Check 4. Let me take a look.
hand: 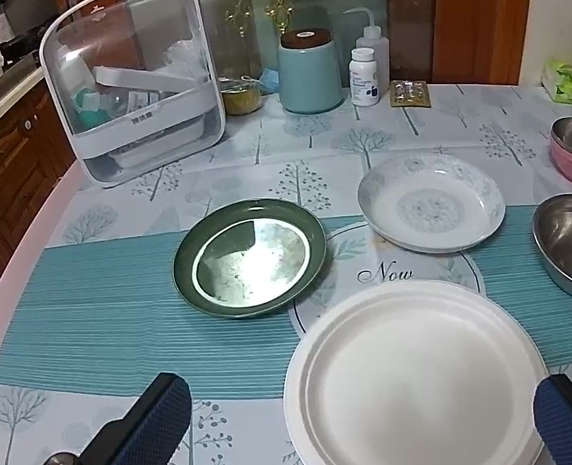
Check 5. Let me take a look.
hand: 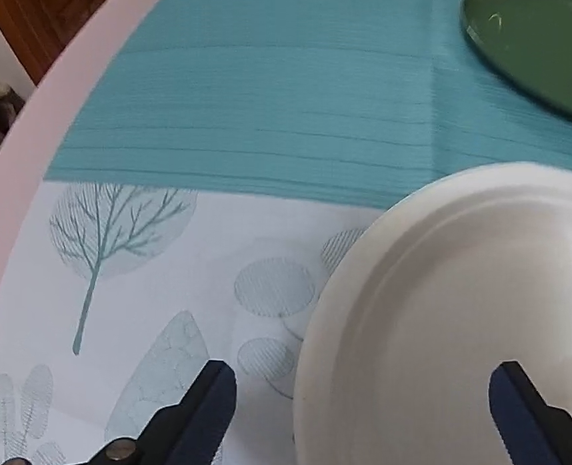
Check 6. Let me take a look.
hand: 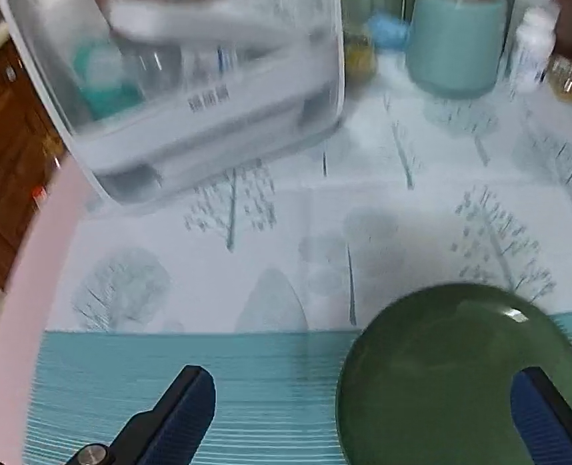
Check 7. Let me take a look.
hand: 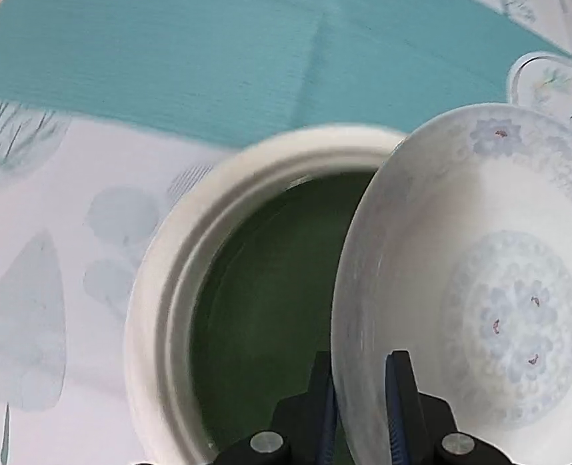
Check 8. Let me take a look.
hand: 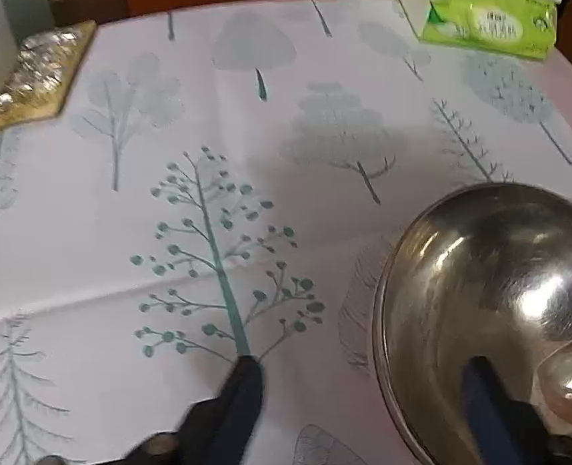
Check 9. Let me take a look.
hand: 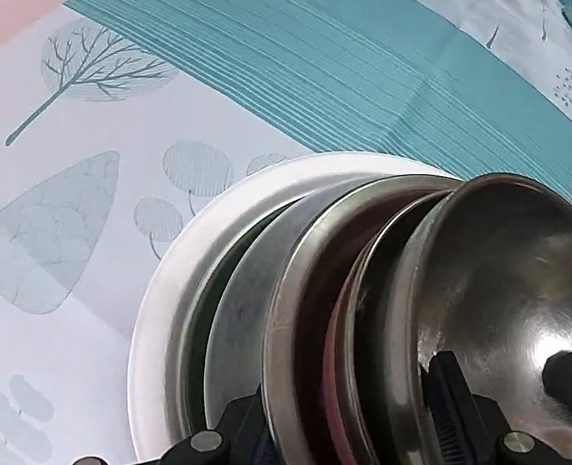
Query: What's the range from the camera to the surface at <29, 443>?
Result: ~127 millimeters
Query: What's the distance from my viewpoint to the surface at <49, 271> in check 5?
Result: ~209 millimeters
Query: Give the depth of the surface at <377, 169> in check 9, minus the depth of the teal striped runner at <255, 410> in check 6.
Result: -63 millimeters
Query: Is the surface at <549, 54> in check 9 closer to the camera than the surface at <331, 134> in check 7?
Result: No
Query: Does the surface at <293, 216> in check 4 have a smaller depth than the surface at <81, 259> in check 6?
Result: No
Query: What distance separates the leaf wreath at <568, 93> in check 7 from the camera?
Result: ~290 millimeters
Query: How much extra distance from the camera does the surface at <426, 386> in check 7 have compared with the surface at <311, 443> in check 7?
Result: ~53 millimeters
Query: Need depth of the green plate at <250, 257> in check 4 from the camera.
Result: ~466 millimeters
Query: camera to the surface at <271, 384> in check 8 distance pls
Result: ~162 millimeters
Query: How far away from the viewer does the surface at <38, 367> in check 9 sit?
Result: ~141 millimeters
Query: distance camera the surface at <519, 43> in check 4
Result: ~671 millimeters
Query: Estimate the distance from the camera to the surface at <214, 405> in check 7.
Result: ~165 millimeters
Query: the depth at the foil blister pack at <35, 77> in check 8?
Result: ~251 millimeters
